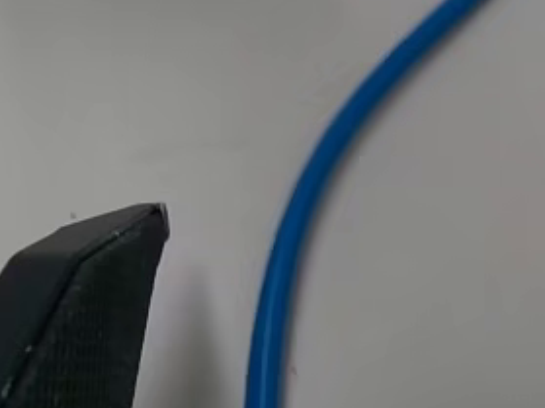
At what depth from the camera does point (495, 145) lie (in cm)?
14.1

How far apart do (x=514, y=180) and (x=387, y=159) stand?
0.076ft

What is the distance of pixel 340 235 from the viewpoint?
0.431 ft

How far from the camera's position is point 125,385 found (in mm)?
88

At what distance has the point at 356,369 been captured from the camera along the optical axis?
117 mm

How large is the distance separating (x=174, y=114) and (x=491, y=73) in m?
0.063

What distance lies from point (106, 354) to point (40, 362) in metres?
0.015

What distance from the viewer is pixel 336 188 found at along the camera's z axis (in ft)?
0.450

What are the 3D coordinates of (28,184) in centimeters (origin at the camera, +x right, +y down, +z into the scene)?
(-4.4, -0.4, 14.4)

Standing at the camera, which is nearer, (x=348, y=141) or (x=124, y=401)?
(x=124, y=401)

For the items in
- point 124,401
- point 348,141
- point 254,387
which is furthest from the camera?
point 348,141

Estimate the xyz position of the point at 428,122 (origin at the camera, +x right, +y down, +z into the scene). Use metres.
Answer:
(0.030, -0.016, 0.145)

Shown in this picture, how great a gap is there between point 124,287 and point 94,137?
0.219ft

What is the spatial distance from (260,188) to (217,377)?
0.117 feet

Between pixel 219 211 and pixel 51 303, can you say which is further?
pixel 219 211

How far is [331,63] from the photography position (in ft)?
0.510

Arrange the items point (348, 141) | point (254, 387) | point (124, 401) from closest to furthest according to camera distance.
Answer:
1. point (124, 401)
2. point (254, 387)
3. point (348, 141)

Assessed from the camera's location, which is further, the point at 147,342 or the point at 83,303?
the point at 147,342

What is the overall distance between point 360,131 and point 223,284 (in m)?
0.040

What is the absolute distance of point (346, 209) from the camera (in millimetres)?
134

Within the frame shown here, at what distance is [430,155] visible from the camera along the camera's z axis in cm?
14.0

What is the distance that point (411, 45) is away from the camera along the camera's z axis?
15.1 centimetres

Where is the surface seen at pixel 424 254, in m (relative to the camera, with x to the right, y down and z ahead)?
(0.026, 0.008, 0.128)
